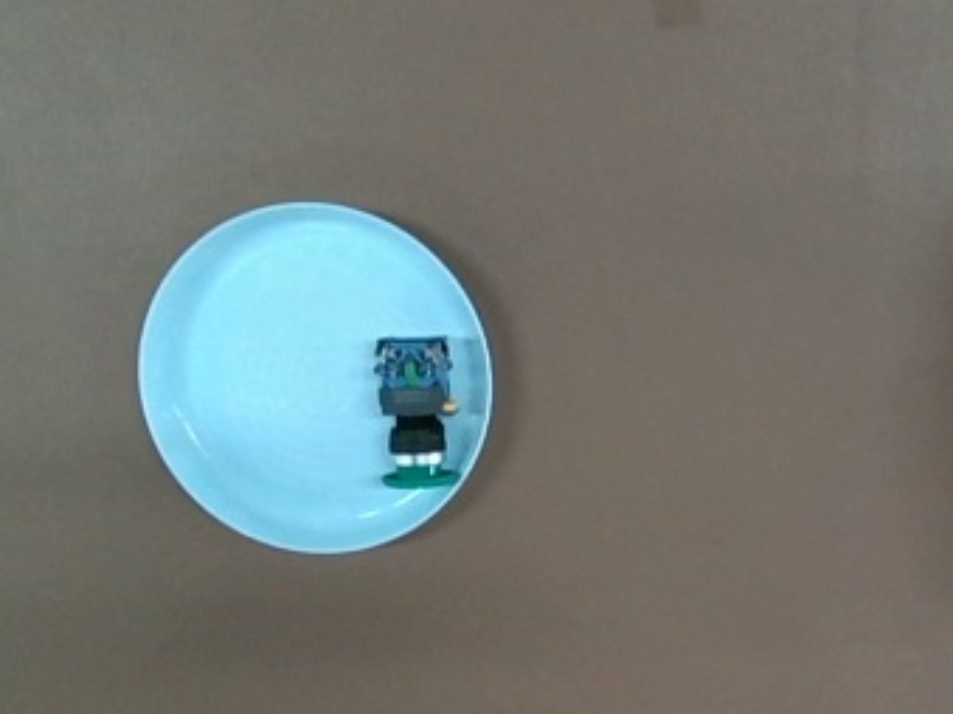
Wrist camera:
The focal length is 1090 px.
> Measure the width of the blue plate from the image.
~18.7 cm
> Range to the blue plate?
~58.8 cm
